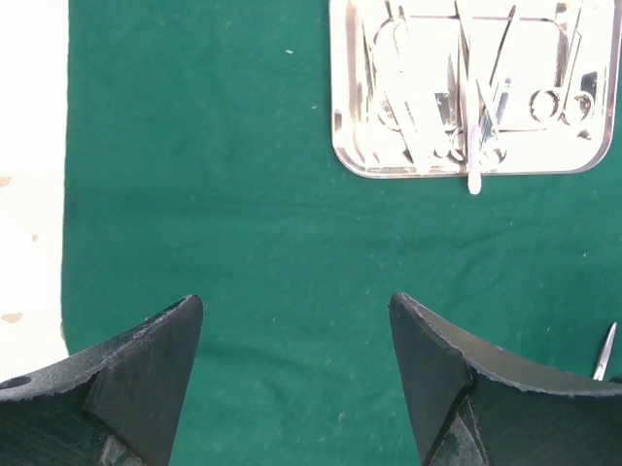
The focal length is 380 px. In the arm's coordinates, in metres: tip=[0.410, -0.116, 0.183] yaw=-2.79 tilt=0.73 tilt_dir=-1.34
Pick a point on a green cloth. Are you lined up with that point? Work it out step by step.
Green cloth: at (210, 189)
Spot straight below the gripper: (283, 242)
Gap right in the picture ≈ -0.058 m
Gap up in the picture ≈ 0.043 m
Picture right, in the arm's axes = (cos(yaw), sin(yaw)) = (cos(-2.79), sin(-2.79)) = (-0.939, -0.344)
Picture up, in the arm's axes = (-sin(yaw), cos(yaw)) = (0.344, -0.939)
Move = gap right × picture right + gap up × picture up = -0.058 × (-0.939, -0.344) + 0.043 × (0.344, -0.939) = (0.069, -0.020) m
Goal = tip + move = (0.410, -0.116) + (0.069, -0.020) = (0.479, -0.136) m
Distance to move = √(0.069² + (-0.020)²) = 0.072 m
Lined up (within 0.02 m)? 0.072 ≥ 0.02, so no
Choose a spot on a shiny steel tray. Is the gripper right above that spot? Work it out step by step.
Shiny steel tray: at (508, 96)
Spot straight below the gripper: (283, 242)
Gap right in the picture ≈ 0.192 m
Gap up in the picture ≈ 0.123 m
Picture right, in the arm's axes = (cos(yaw), sin(yaw)) = (cos(-2.79), sin(-2.79)) = (-0.939, -0.344)
Picture up, in the arm's axes = (-sin(yaw), cos(yaw)) = (0.344, -0.939)
Move = gap right × picture right + gap up × picture up = 0.192 × (-0.939, -0.344) + 0.123 × (0.344, -0.939) = (-0.138, -0.182) m
Goal = tip + move = (0.410, -0.116) + (-0.138, -0.182) = (0.272, -0.298) m
Distance to move = √((-0.138)² + (-0.182)²) = 0.228 m
Lined up (within 0.02 m)? 0.228 ≥ 0.02, so no
